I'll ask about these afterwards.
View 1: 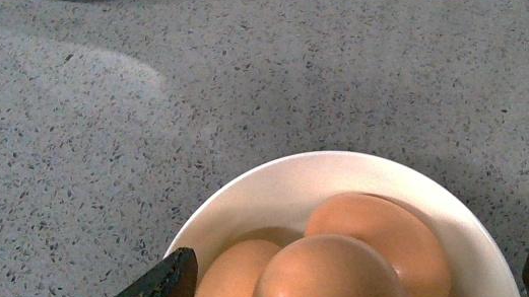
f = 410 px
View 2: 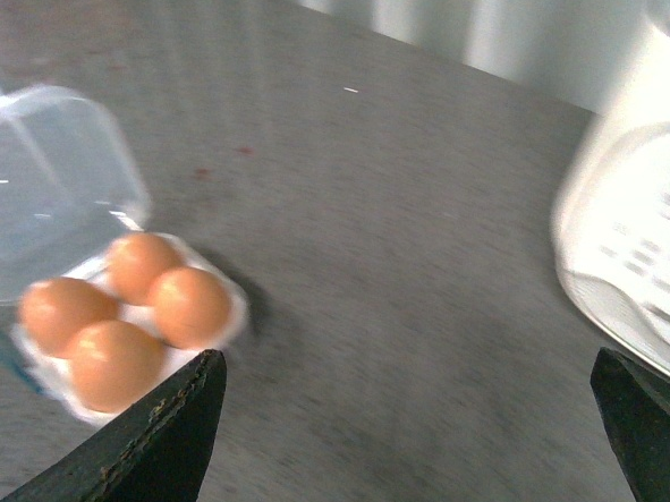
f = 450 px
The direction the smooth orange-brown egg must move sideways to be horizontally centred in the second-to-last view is left.
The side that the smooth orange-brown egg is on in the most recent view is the left.
